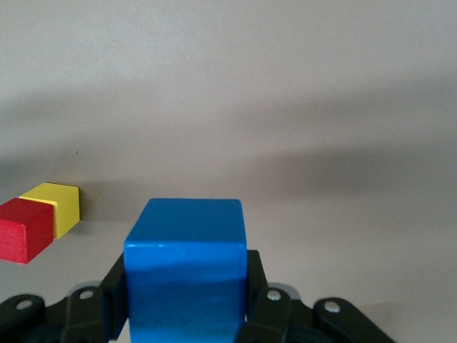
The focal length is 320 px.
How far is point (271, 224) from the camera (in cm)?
39.0
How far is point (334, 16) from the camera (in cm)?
32.3
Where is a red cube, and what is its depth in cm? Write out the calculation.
Location: (17, 229)
Opposite edges: (11, 261), (22, 199)
Span in pixels = sqrt((22 - 11)^2 + (261 - 199)^2) = 63 px
True span: about 6.8 cm
Distance = focal length * true span / span in pixels = 320 * 6.8 / 63 = 34.5 cm
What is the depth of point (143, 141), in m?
0.38
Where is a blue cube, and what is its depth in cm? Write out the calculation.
Location: (185, 247)
Opposite edges: (126, 272), (246, 272)
Span in pixels = 246 - 126 = 120 px
True span: about 4.8 cm
Distance = focal length * true span / span in pixels = 320 * 4.8 / 120 = 12.8 cm
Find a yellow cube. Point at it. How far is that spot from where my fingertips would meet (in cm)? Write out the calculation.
Where the fingertips would meet: pixel (192, 267), depth: about 16.4 cm
Yellow cube: pixel (61, 195), depth: about 38.1 cm
Ahead = object depth - fingertip depth = 38.1 - 16.4 = 21.7 cm
Right of the fingertips: about -17.1 cm
Down from the fingertips: about -0.6 cm
Straight-line distance = sqrt(ahead^2 + right^2 + down^2) = sqrt(21.7^2 + (-17.1)^2 + (-0.6)^2) = 27.6 cm
